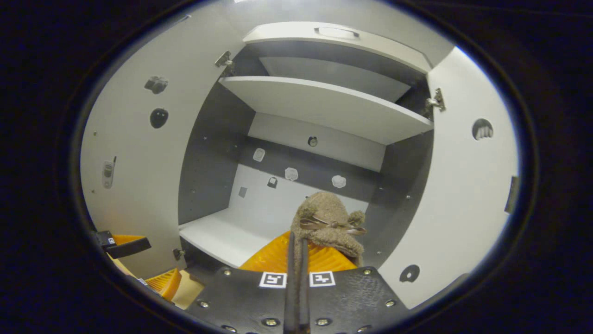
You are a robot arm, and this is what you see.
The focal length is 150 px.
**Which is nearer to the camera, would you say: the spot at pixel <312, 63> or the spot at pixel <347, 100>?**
spot at pixel <347, 100>

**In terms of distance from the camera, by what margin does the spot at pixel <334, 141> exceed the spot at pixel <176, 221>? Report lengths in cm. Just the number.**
22.8

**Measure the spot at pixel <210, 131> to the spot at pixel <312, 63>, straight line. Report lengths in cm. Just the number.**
36.6

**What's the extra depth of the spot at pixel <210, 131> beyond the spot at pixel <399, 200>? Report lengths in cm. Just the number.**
5.2

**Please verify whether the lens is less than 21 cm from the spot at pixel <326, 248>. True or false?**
True

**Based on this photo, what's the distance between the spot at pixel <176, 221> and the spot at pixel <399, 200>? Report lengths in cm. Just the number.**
53.1

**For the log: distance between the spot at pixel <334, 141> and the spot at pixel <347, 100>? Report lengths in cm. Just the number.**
22.7

